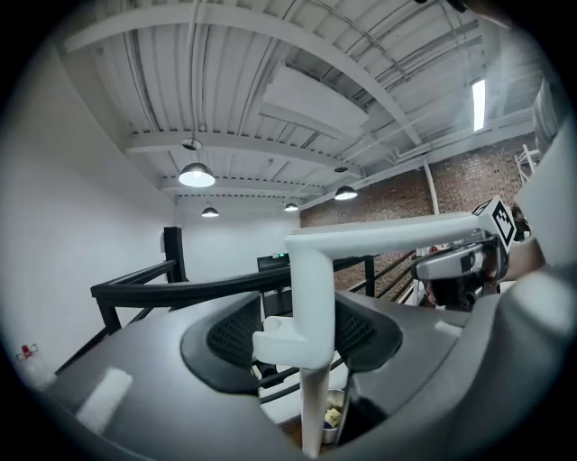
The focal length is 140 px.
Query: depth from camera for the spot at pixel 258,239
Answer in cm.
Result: 602.3
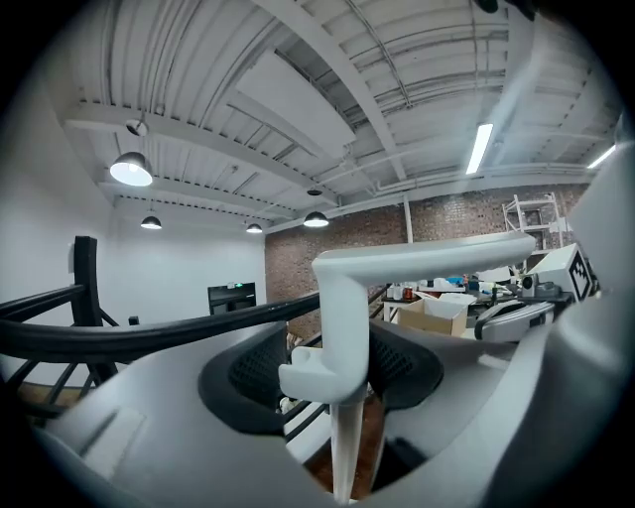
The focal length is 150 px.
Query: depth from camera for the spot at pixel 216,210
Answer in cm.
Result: 487.0
